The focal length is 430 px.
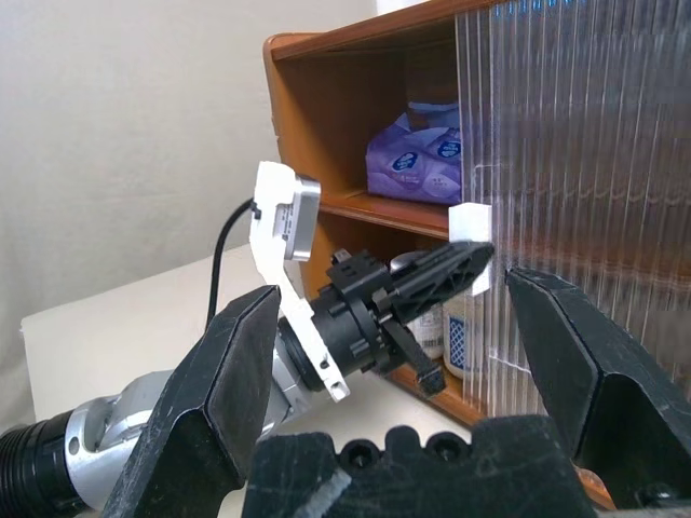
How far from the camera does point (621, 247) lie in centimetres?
21.0

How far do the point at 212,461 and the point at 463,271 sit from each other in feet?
0.642

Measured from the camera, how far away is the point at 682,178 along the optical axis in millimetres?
185

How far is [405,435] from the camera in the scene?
0.065 metres

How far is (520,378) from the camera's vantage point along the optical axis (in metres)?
0.268

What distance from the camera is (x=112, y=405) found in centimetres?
23.7

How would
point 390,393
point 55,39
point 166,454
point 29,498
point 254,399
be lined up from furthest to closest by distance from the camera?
point 55,39 > point 390,393 > point 29,498 > point 254,399 > point 166,454

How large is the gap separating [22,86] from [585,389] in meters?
0.816

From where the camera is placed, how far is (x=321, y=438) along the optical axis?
0.209 ft

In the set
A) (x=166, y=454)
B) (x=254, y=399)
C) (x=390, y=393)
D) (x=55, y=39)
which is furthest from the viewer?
(x=55, y=39)

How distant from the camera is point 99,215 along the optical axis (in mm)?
733

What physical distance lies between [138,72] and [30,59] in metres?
0.151

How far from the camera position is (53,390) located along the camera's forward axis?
1.206 ft

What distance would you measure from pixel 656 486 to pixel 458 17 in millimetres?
245

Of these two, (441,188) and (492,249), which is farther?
(441,188)

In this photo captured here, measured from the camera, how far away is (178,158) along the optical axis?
78.5cm

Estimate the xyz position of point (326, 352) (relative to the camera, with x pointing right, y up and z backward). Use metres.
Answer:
(-0.007, -0.048, -0.222)

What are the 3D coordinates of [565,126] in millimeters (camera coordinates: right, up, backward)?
(115, 68, -214)

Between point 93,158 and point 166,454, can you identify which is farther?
point 93,158

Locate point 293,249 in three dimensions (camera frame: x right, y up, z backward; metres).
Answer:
(-0.026, 0.005, -0.233)

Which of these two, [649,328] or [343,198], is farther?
[343,198]

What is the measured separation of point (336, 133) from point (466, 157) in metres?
0.194
